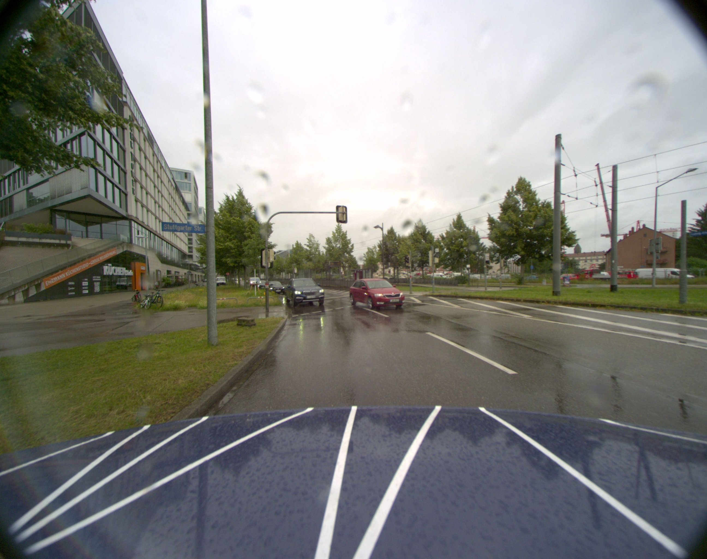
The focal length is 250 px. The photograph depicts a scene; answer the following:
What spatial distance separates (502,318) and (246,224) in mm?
23769

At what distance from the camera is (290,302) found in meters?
17.2

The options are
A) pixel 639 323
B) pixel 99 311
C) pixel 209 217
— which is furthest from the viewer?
pixel 99 311

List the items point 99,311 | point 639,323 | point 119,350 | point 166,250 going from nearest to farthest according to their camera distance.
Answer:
point 119,350 → point 639,323 → point 99,311 → point 166,250

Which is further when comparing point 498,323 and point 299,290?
point 299,290

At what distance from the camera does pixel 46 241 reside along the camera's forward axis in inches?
957

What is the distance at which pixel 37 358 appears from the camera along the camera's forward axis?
213 inches

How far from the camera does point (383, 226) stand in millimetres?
23319

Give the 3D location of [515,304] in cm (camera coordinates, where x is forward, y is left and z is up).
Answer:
(1177, -762, -106)

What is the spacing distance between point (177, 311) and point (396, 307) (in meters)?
11.4

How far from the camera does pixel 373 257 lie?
46477 millimetres

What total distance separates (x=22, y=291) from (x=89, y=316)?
11.4 m

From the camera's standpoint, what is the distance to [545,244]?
109ft

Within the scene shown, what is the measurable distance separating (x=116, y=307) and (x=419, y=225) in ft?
158

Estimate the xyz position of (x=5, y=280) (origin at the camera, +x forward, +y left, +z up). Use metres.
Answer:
(16.99, 23.94, 0.14)

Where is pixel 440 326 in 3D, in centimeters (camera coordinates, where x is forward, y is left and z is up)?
(782, -271, -139)

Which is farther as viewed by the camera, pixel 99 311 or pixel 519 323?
pixel 99 311

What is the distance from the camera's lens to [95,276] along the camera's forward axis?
24.9 m

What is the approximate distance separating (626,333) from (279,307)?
562 inches

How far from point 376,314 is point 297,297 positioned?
17.9 feet

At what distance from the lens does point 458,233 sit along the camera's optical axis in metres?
42.0

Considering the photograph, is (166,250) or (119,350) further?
(166,250)

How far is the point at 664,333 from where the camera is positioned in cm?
599
